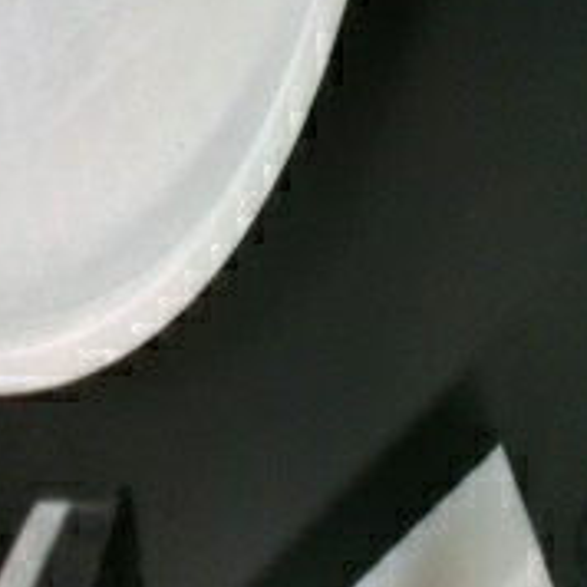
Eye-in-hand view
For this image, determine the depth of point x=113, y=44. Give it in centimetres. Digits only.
13.5
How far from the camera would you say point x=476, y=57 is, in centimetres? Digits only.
13.3
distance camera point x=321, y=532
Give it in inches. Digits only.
6.5
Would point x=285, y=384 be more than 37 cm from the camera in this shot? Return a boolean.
False
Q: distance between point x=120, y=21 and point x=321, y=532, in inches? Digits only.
4.0
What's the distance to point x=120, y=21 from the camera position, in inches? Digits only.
5.3
